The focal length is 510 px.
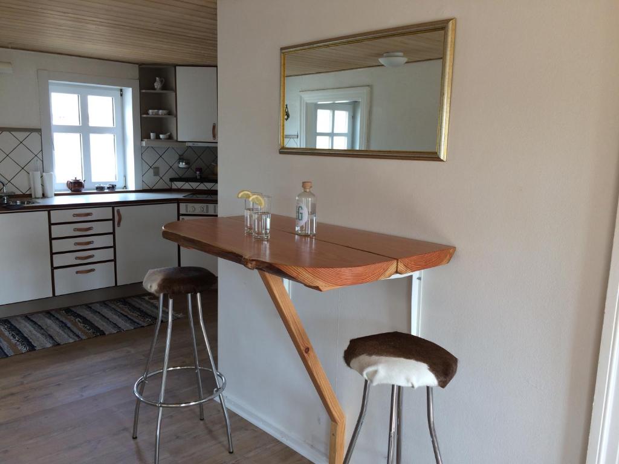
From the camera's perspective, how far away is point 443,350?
1460 millimetres

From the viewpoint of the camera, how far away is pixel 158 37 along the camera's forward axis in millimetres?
3574

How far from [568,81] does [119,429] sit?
2382 millimetres

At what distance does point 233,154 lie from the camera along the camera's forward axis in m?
2.55

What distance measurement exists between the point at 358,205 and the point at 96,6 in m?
1.95

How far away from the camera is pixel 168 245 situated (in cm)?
464

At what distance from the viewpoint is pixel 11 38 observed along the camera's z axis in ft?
12.4

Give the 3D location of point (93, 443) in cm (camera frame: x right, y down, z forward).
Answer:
(-99, 97, 236)

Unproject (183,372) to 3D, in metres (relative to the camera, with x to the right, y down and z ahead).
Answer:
(-0.76, 0.85, 3.08)

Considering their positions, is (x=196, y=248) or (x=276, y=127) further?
(x=276, y=127)

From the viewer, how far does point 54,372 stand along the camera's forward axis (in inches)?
120

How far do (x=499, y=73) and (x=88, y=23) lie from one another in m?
2.73

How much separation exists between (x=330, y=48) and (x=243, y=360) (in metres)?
1.56

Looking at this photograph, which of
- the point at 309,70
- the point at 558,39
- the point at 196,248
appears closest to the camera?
the point at 558,39

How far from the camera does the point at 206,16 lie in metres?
2.99

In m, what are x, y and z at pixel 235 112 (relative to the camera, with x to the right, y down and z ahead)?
(-0.36, -0.59, 2.51)

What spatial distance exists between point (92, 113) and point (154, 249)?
145 centimetres

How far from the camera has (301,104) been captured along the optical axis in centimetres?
216

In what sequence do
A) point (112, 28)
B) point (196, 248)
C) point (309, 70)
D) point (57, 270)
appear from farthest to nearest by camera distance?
1. point (57, 270)
2. point (112, 28)
3. point (309, 70)
4. point (196, 248)

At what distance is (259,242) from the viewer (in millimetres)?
1714

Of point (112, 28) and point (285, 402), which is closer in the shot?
point (285, 402)

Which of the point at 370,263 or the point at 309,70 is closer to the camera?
the point at 370,263

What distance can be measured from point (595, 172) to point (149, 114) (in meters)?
4.30
